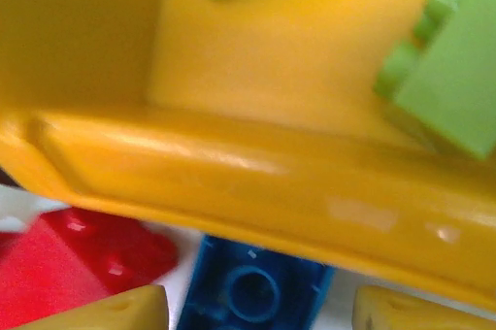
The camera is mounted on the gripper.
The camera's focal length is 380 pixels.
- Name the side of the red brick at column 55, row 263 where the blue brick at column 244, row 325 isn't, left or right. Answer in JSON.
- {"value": "left"}
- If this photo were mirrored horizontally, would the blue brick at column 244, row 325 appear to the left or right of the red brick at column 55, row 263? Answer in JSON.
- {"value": "left"}
